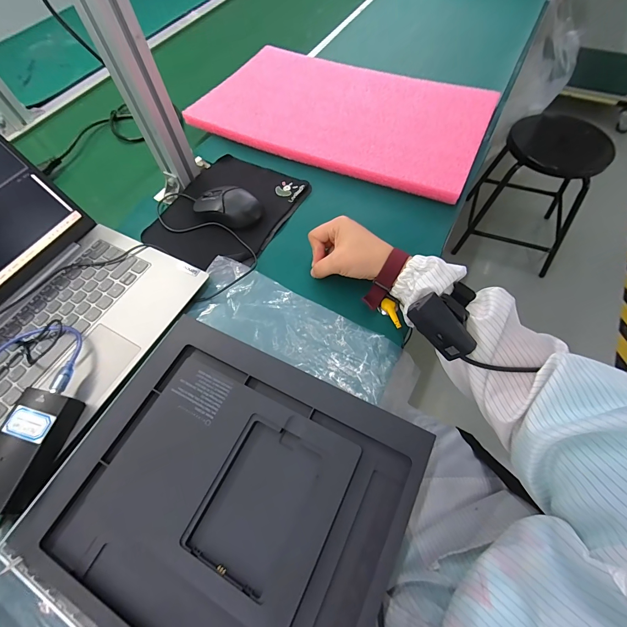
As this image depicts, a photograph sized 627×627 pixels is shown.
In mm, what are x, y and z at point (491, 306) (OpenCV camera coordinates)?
(180, -7, 321)

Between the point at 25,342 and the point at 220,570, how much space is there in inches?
13.28

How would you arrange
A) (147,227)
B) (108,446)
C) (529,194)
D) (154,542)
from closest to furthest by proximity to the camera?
(154,542)
(108,446)
(147,227)
(529,194)

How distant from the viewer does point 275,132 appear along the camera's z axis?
54.5 centimetres

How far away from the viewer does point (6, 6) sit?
870 millimetres

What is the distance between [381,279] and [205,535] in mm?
303

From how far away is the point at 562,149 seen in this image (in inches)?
40.97

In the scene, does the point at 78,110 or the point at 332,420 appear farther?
the point at 78,110

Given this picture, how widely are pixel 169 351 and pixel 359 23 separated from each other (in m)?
0.931

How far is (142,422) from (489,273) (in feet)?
5.051

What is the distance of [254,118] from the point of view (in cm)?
56.5

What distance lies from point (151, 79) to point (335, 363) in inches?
16.26

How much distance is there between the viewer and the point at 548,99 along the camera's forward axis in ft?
3.473

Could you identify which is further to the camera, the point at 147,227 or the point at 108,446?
the point at 147,227

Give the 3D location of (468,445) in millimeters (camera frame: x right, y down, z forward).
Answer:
(251, 214, 517)

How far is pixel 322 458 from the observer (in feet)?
0.951

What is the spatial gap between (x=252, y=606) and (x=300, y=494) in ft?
0.272

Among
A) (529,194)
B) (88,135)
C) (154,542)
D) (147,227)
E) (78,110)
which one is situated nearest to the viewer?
(154,542)

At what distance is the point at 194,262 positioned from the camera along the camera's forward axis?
1.388ft

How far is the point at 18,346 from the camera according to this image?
1.230 feet

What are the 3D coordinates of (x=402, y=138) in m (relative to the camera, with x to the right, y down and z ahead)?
(0.146, -0.289, 0.526)

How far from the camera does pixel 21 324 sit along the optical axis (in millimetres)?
392

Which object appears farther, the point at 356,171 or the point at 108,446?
the point at 356,171
